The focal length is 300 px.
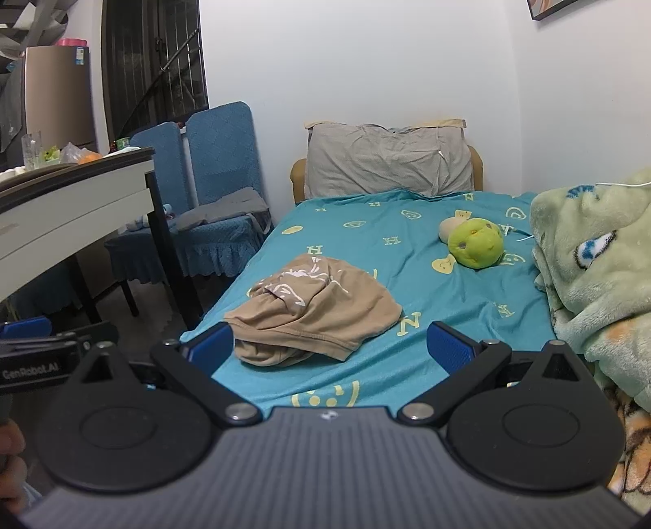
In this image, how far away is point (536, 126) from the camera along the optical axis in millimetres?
1008

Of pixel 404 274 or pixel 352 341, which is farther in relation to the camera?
pixel 404 274

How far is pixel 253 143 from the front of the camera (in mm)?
1380

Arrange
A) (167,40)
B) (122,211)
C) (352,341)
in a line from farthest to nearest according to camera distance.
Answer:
1. (167,40)
2. (122,211)
3. (352,341)

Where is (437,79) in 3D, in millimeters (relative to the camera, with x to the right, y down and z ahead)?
(481, -785, 1146)

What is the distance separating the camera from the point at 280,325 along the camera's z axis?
391 mm

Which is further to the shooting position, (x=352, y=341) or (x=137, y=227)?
(x=137, y=227)

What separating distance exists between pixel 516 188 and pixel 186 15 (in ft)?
6.771

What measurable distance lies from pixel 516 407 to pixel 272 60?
154.2cm

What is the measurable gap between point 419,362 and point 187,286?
2.887ft

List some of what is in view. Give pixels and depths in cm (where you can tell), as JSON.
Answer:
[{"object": "green plush toy", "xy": [474, 242], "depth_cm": 59.7}, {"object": "teal sheet", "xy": [407, 285], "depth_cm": 56.3}, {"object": "tan garment", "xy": [313, 318], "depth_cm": 39.6}, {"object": "pale green fleece blanket", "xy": [598, 261]}, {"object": "grey pillow", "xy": [387, 161], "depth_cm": 111.2}]

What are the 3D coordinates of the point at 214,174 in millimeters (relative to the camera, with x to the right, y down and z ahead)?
(-590, -398, 1417)

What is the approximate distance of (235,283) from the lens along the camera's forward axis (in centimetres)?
69.2

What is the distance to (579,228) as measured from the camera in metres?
0.332

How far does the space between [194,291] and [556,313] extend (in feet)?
3.870

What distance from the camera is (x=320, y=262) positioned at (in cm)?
51.5

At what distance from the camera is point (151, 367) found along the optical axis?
75 millimetres

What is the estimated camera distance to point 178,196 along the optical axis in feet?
4.785
